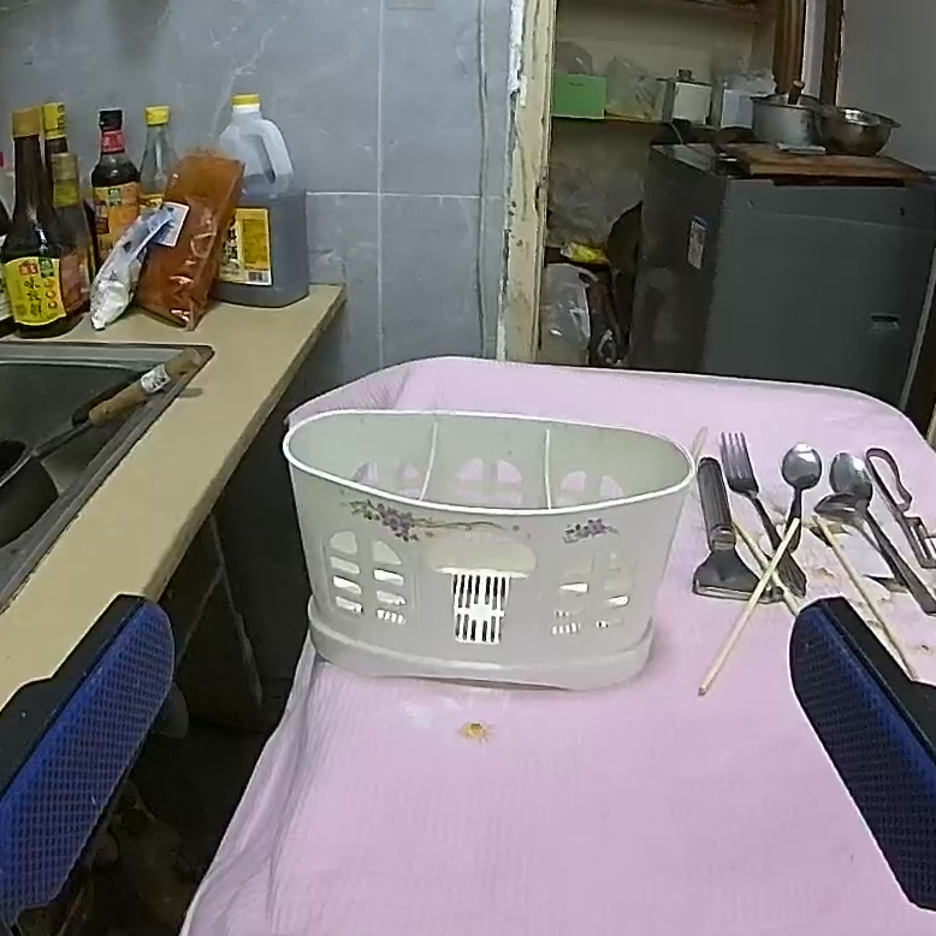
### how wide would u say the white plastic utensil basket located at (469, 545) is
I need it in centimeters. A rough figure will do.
18 cm

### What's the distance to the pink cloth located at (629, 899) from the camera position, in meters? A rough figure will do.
0.25 m

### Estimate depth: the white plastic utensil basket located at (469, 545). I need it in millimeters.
322 mm

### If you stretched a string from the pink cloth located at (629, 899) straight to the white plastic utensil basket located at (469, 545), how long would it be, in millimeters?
172 mm

